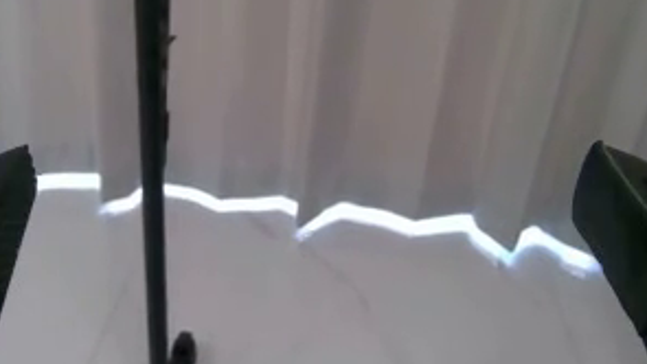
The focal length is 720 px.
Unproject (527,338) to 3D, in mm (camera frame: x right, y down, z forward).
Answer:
(356, 276, 1284)

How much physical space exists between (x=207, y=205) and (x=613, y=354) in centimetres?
81.7

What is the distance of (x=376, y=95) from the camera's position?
1.418 meters

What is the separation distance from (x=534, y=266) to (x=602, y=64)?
41.0cm

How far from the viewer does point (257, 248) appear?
1.408 metres

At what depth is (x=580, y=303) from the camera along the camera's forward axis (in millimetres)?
1385

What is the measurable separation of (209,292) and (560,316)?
2.109ft

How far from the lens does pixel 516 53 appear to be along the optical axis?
4.452ft

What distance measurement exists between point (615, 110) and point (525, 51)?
206 millimetres

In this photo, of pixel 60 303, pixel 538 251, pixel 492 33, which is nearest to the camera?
pixel 60 303

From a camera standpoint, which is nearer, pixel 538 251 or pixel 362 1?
pixel 362 1

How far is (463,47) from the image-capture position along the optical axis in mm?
1354

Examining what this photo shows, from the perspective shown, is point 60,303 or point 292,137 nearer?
point 60,303

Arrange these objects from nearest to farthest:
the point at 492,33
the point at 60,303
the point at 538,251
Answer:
the point at 60,303 → the point at 492,33 → the point at 538,251

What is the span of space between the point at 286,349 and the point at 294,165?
0.418 meters

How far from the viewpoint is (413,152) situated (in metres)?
1.464

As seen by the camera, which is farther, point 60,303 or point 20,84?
point 20,84

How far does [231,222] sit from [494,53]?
2.003ft

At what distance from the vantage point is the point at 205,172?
150.8 centimetres

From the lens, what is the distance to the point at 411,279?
4.553 feet

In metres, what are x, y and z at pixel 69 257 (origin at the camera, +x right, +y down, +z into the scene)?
(-0.477, 0.144, 1.300)

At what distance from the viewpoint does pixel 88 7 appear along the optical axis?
130.0 cm

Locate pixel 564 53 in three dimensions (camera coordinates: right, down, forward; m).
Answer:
(0.433, -0.231, 1.331)
